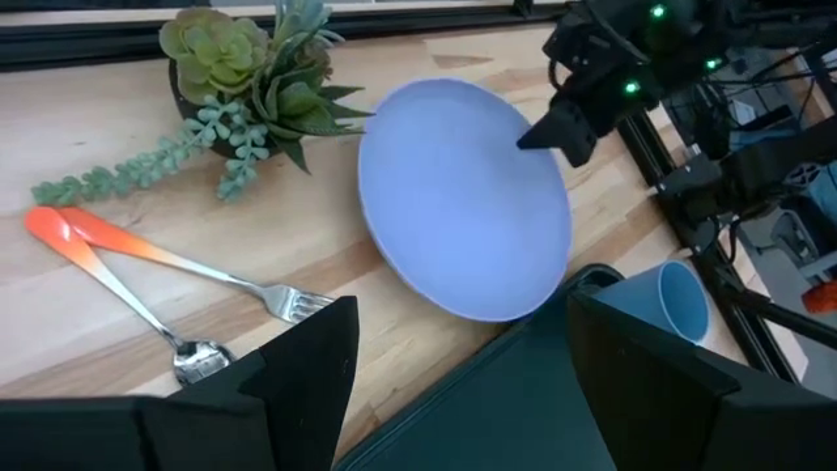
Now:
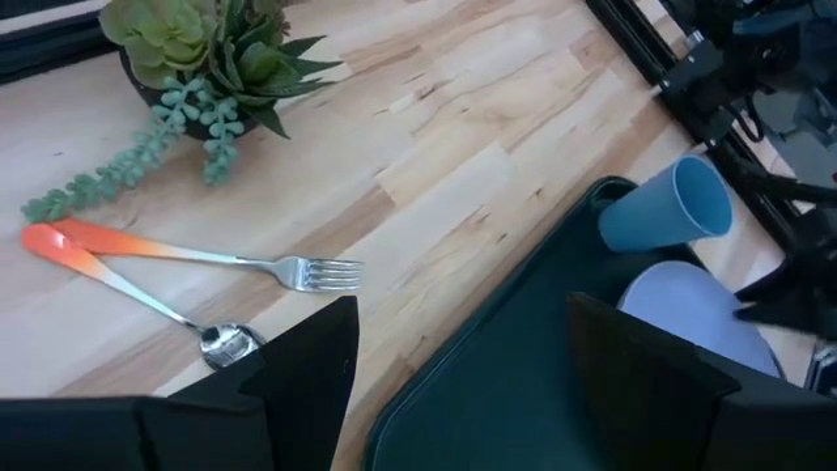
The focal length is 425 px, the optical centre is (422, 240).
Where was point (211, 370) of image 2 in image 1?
[179, 386]
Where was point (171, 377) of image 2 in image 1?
[135, 386]
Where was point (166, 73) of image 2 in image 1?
[208, 92]
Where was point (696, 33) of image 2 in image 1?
[695, 146]
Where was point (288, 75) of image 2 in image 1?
[322, 116]
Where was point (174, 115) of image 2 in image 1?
[206, 131]
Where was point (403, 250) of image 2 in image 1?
[392, 299]
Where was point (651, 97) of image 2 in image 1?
[647, 196]
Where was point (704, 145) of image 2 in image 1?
[689, 251]
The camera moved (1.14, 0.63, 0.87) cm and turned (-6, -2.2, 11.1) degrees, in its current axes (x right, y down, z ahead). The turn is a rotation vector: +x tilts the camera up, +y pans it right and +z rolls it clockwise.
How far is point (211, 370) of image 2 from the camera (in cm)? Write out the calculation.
In image 1: (179, 386)
Lens distortion: small
Corrected for the turn = (179, 386) rotated by (6, 2.2, -11.1) degrees = (234, 375)
Disparity in x = 234 - 211 = 23 px
Pixels from centre = 234 - 422 = -188 px
Depth = (focal length * move right - pixels from centre * move ahead) / disparity = (425 * 1.14 - (-188) * 0.87) / 23 = (484.5 - (-163.56)) / 23 = 648.06 / 23 = 28.2 cm
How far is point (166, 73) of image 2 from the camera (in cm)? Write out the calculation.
In image 1: (208, 92)
Lens distortion: small
Corrected for the turn = (208, 92) rotated by (6, 2.2, -11.1) degrees = (191, 88)
Disparity in x = 191 - 166 = 25 px
Pixels from centre = 191 - 422 = -231 px
Depth = (focal length * move right - pixels from centre * move ahead) / disparity = (425 * 1.14 - (-231) * 0.87) / 25 = (484.5 - (-200.97)) / 25 = 685.47 / 25 = 27.4 cm
